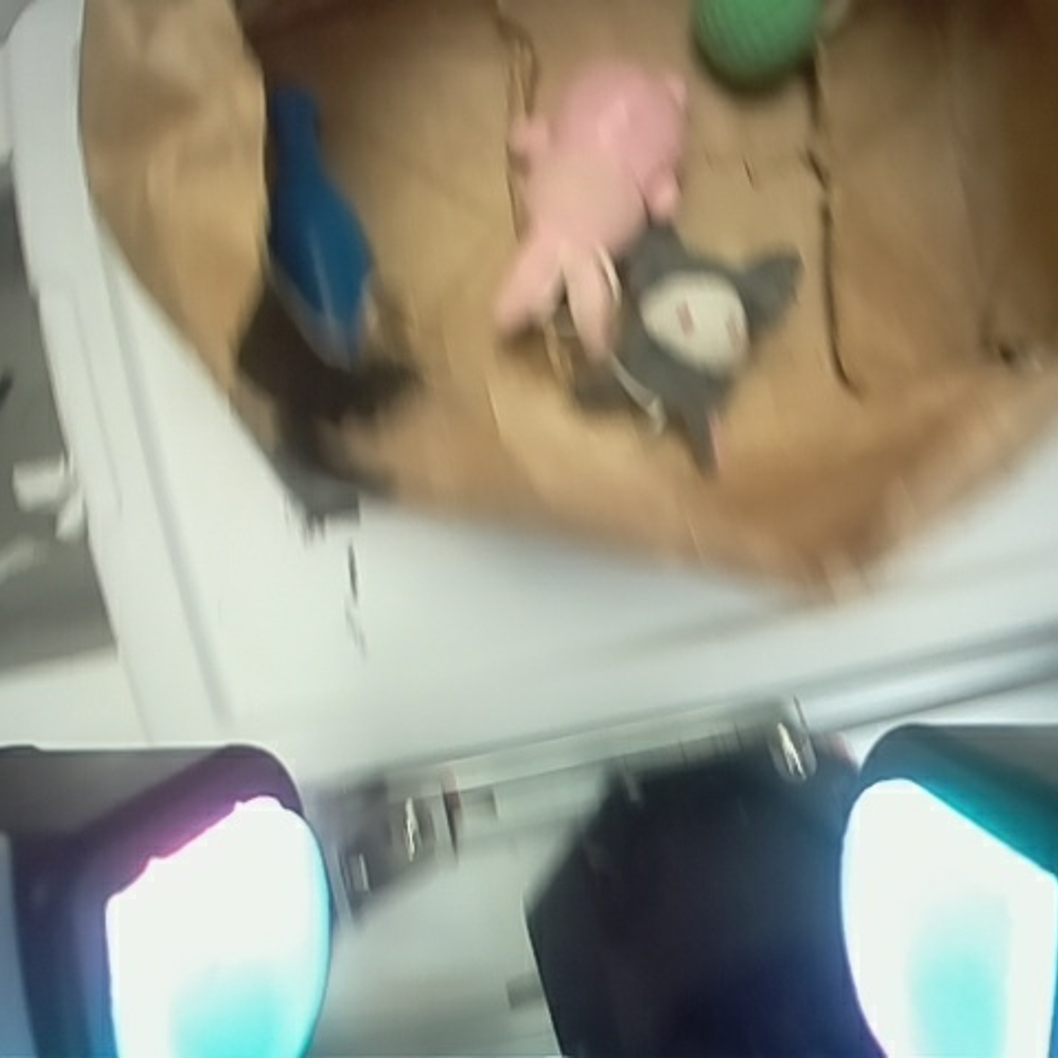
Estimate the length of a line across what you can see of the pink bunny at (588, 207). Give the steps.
True size ≈ 4.7 cm
Edge pixels: (525, 202), (670, 214)
Size in pixels = √((670 - 525)² + (214 - 202)²) = 145 px
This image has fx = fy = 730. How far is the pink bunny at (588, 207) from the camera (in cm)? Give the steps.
Distance = focal length × true size / size in pixels = 730 × 4.7 / 145 = 23.7 cm
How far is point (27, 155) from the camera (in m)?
0.238
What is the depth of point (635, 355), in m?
0.233
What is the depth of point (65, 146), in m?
0.239
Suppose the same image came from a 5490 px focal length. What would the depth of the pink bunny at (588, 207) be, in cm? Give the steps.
Distance = focal length × true size / size in pixels = 5490 × 4.7 / 145 = 178.0 cm
